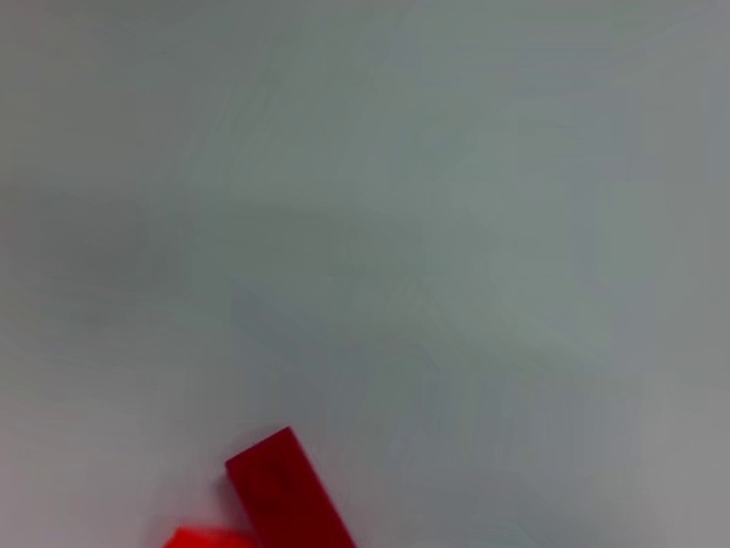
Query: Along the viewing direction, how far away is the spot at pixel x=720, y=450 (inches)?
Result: 7.9 inches
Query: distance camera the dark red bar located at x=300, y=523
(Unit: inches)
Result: 7.0 inches
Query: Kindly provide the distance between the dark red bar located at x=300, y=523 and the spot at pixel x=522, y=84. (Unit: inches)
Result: 4.1 inches
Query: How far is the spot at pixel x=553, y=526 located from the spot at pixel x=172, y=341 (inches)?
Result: 3.5 inches
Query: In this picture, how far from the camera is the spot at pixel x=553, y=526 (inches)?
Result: 7.6 inches
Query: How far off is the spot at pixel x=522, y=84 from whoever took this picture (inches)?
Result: 8.0 inches
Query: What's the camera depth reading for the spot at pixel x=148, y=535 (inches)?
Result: 7.2 inches
